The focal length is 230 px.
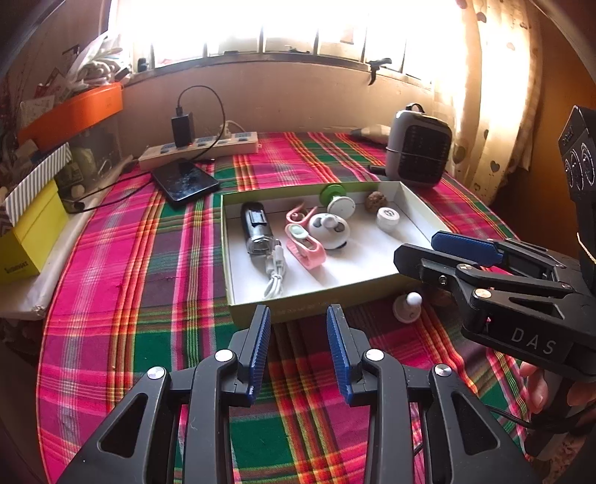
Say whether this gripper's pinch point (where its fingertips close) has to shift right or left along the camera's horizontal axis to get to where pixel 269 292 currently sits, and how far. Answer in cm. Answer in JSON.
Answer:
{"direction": "left", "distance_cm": 2.3}

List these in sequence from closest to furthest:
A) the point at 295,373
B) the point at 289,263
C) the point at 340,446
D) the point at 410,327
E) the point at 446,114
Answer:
the point at 340,446
the point at 295,373
the point at 410,327
the point at 289,263
the point at 446,114

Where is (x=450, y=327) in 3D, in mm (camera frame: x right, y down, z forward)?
(145, 70, 175)

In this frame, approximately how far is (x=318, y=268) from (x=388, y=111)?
61.8cm

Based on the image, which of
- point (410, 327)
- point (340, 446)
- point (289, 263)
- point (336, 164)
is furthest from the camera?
point (336, 164)

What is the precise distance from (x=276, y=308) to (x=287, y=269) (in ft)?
0.205

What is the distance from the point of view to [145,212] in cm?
26.5

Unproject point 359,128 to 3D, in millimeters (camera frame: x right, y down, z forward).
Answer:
(181, -368, 588)

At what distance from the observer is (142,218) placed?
0.257 metres

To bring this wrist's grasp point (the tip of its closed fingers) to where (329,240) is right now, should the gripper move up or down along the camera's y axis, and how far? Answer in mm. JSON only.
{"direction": "up", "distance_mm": 48}

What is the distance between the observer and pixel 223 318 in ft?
0.573

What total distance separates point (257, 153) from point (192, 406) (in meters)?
0.438

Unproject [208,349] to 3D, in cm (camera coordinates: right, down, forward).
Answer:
(-6.8, 7.3, 15.4)

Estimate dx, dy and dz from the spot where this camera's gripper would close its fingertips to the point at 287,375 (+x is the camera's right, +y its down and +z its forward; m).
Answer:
(-0.007, 0.052, 0.016)

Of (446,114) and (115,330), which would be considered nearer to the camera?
(115,330)

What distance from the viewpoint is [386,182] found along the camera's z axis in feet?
0.937

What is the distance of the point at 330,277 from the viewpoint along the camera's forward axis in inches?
8.21

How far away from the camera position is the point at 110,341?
141 mm

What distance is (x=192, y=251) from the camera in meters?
0.222

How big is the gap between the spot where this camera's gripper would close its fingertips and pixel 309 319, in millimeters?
53

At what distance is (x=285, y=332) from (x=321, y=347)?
30mm

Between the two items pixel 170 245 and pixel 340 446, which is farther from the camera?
pixel 170 245

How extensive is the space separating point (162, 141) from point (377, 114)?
60.9 centimetres

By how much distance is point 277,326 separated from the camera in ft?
0.566

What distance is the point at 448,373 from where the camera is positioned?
6.0 cm

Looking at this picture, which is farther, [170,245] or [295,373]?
[170,245]

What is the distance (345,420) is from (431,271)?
111 mm
